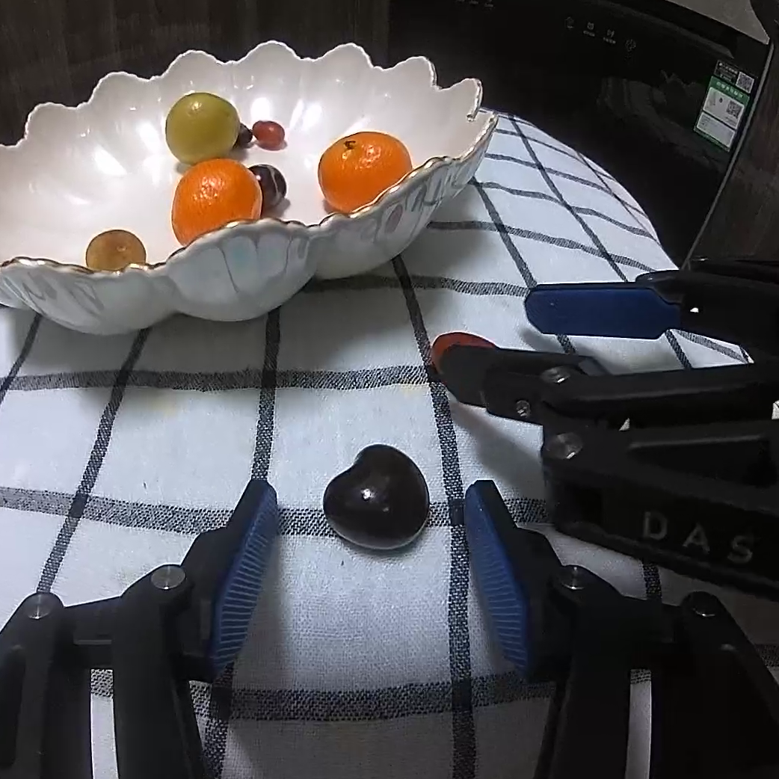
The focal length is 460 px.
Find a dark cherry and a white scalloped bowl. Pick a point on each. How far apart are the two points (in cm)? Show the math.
Dark cherry: at (377, 504), depth ≈ 11.1 cm
White scalloped bowl: at (95, 166), depth ≈ 24.0 cm
Gap in the image plane ≈ 24.8 cm
Depth gap = 24.0 - 11.1 = 12.9 cm
Distance = sqrt(gap in the image plane^2 + depth gap^2) = sqrt(24.8^2 + 12.9^2) = 28.0 cm
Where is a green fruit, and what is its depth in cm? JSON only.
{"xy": [202, 122], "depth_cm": 22.7}
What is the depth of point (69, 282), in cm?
10.4
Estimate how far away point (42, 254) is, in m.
0.184
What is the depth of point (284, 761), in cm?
8.1
